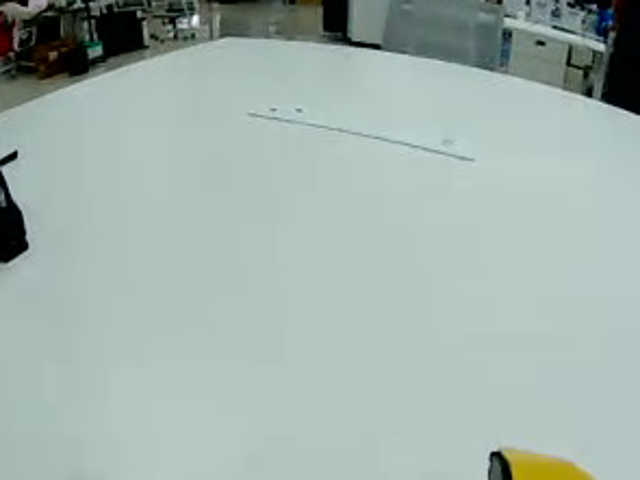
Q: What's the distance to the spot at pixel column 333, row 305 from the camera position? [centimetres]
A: 28.9
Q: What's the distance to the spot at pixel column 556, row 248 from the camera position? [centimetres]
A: 36.1
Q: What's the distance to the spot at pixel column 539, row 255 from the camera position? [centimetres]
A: 35.1
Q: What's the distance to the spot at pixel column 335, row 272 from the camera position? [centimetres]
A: 31.7
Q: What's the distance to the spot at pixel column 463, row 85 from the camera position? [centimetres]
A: 82.8
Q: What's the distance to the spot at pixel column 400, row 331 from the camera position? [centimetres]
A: 27.2
